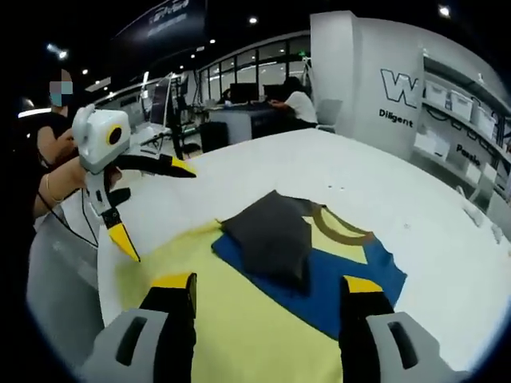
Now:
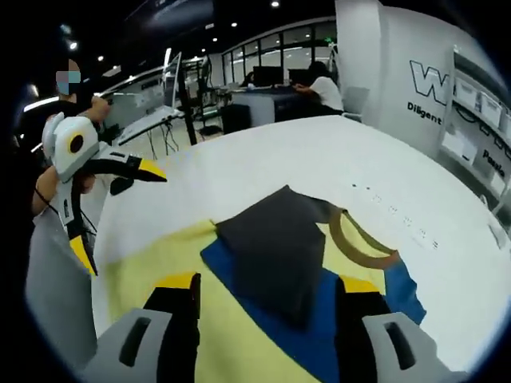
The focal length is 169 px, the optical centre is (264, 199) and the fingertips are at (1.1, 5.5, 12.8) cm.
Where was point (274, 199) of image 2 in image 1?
[265, 201]
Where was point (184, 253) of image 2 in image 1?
[197, 247]
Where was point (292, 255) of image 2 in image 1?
[286, 240]
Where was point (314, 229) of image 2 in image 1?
[301, 221]
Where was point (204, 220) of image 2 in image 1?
[211, 220]
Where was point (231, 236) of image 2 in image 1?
[235, 231]
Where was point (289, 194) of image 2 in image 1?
[277, 196]
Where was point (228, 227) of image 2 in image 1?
[232, 224]
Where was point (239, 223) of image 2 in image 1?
[240, 221]
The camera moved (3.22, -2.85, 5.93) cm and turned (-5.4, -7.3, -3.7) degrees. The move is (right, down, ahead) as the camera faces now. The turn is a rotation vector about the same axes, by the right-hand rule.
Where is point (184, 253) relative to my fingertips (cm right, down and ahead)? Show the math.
Match in image 1: (197, 247)
Lens distortion: large, but it mostly cancels out here
Without the rotation = (197, 247) rotated by (5.4, 7.3, 3.7) degrees = (220, 225)
Parallax in x = 220 - 184 = 36 px
Pixels from centre = 220 - 264 = -44 px
Depth = (focal length * move right - pixels from centre * move ahead) / parallax = (169 * 3.22 - (-44) * 5.93) / 36 = (544.18 - (-260.92)) / 36 = 805.1 / 36 = 22.4 cm
Right of the camera: about -12.0 cm
Down from the camera: about 8.0 cm
From the fingertips = (right, down, depth) - fingertips = (-12.0, 8.0, 22.4) - (1.1, 5.5, 12.8) = (-13.1, 2.5, 9.6) cm
Is that point where the fingertips would close? no
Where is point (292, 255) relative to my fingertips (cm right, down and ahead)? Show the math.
Match in image 1: (286, 240)
Lens distortion: small
Without the rotation = (286, 240) rotated by (5.4, 7.3, 3.7) degrees = (306, 226)
Parallax in y = 226 - 255 = -29 px
Pixels from centre = 226 - 199 = 27 px
Depth = (focal length * move down - pixels from centre * move ahead) / parallax = (169 * (-2.85) - 27 * 5.93) / (-29) = (-481.65 - 160.11) / (-29) = -641.76 / (-29) = 22.1 cm
Right of the camera: about 3.7 cm
Down from the camera: about 7.6 cm
From the fingertips = (right, down, depth) - fingertips = (3.7, 7.6, 22.1) - (1.1, 5.5, 12.8) = (2.6, 2.1, 9.3) cm
Is that point where the fingertips would close? no
